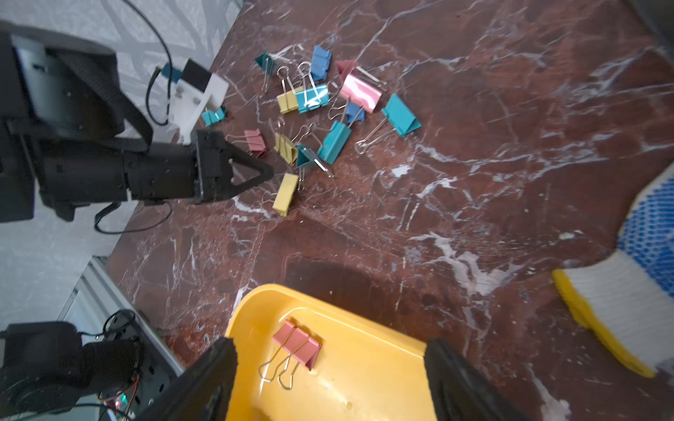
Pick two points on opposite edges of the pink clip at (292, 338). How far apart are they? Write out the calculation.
Physical size: about 5.0 cm
Opposite edges: (280, 328), (316, 358)
Apparent size = sqrt((316 - 280)^2 + (358 - 328)^2) = 47 px
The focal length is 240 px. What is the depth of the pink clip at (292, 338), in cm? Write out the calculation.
Depth = focal length * physical size / apparent size = 240 * 5.0 / 47 = 25.5 cm
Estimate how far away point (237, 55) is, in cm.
54.7
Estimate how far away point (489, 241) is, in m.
0.22
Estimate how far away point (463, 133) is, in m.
0.27
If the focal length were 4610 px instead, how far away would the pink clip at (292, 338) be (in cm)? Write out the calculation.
Depth = focal length * physical size / apparent size = 4610 * 5.0 / 47 = 490.4 cm
